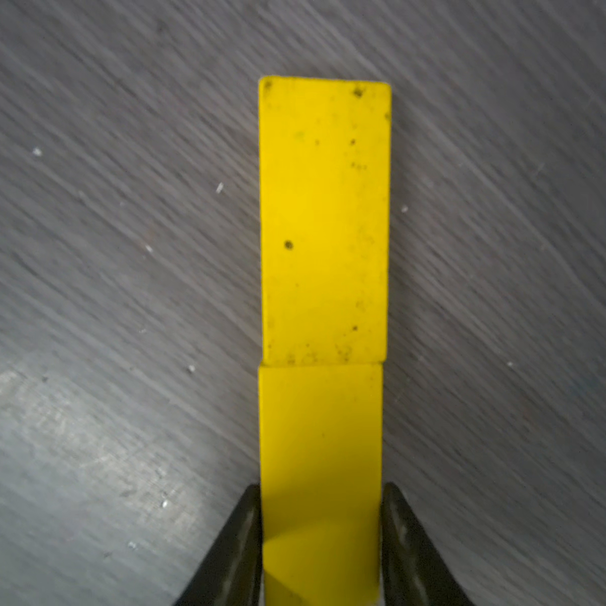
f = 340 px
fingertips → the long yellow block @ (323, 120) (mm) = 91
